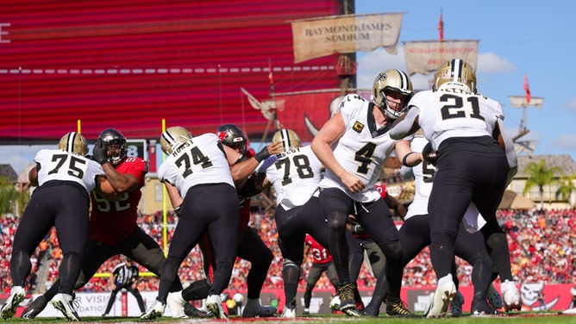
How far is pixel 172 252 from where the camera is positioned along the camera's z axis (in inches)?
674

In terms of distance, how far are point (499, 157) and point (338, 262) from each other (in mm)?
3709

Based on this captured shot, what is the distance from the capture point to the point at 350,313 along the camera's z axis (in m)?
16.4

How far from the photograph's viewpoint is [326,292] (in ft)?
150

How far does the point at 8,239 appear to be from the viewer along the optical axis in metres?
70.9

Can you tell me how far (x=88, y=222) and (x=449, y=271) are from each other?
18.4 ft

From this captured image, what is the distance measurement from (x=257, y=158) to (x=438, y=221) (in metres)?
4.93

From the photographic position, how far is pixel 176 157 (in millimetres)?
17781

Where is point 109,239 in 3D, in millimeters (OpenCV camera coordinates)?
(-2008, 866, 20047)

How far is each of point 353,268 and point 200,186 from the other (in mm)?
5312

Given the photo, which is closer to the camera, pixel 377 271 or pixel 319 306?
pixel 377 271

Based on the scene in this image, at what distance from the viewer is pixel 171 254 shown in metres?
17.1

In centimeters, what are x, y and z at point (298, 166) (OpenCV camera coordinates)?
(13, 6, 2100)

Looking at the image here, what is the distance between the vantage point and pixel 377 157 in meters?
17.0

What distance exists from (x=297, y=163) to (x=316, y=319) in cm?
673

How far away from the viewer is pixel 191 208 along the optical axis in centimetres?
1672

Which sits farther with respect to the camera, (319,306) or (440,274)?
(319,306)

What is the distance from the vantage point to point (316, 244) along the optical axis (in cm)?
3203

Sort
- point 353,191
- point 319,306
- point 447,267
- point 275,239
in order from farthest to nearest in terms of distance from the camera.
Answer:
point 275,239 → point 319,306 → point 353,191 → point 447,267

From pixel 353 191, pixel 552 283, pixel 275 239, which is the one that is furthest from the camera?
pixel 275 239

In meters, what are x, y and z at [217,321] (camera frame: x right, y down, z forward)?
(-0.54, 1.23, 13.79)

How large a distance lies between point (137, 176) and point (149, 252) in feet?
4.28

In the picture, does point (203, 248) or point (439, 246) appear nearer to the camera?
point (439, 246)
